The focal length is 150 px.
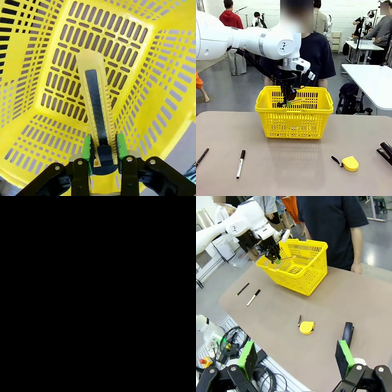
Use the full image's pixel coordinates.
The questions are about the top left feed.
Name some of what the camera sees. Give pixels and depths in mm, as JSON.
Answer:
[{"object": "knife", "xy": [95, 106], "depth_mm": 121}]

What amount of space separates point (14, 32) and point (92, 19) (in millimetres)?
158

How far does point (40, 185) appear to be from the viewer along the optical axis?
8.0 centimetres

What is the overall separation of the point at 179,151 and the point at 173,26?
35.7 centimetres

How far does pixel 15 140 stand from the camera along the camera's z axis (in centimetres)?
24.4

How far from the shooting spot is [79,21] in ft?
0.879

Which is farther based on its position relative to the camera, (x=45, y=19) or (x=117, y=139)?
(x=45, y=19)

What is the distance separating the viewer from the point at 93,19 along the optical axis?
26.5cm

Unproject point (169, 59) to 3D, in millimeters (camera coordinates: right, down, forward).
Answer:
(105, -56, 194)

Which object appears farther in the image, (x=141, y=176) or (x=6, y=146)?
(x=6, y=146)

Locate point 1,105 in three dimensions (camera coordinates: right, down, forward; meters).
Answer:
(-0.156, 0.011, 0.203)

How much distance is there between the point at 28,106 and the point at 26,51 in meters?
0.135

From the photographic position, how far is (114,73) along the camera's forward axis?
0.995 ft

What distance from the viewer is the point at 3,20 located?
0.434 feet

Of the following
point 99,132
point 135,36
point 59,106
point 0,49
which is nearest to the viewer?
point 99,132

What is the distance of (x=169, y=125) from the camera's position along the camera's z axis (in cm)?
15.6

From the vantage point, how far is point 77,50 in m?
0.289

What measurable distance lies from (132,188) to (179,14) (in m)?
0.214
